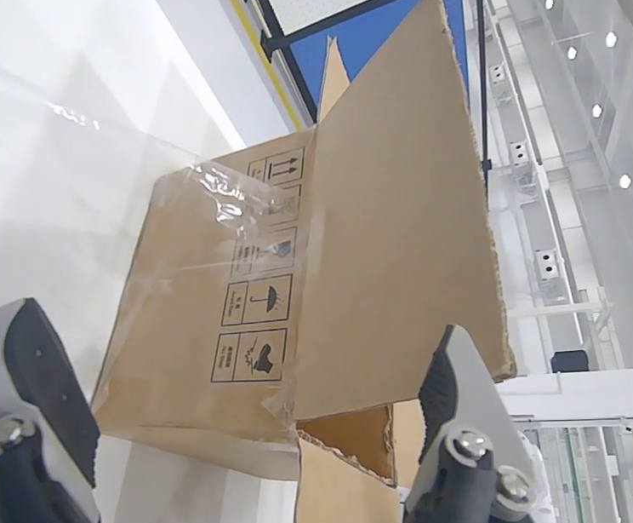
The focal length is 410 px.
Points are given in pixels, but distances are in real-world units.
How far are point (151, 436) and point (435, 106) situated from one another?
0.880 ft

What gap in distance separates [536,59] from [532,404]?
16.529 ft

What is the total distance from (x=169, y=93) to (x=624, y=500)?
7.294 metres

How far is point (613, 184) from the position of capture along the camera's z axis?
239.87 inches

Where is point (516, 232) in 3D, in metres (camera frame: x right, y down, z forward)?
(2.774, -0.385, 6.265)

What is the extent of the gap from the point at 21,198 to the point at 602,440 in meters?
7.207

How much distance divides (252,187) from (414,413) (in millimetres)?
403

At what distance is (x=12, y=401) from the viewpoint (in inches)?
2.84

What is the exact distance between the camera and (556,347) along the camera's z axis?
5.899 meters

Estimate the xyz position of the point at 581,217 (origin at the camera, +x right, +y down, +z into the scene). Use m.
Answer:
(3.628, -0.581, 6.247)

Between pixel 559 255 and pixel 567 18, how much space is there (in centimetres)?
350.6

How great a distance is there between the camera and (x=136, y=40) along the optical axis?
38.7cm

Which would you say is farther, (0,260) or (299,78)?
(299,78)

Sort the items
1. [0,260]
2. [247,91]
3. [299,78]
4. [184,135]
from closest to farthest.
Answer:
[0,260], [184,135], [247,91], [299,78]

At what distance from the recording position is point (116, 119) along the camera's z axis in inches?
13.50

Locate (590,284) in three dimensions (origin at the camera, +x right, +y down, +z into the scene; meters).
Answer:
(3.659, 0.336, 5.988)

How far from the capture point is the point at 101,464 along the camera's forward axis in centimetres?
26.0

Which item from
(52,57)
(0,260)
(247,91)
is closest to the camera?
(0,260)

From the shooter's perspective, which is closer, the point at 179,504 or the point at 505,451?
the point at 505,451

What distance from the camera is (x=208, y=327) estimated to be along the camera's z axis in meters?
0.257

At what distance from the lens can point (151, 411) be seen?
24.1 centimetres

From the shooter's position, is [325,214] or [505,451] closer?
[505,451]

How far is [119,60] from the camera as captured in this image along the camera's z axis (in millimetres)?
359
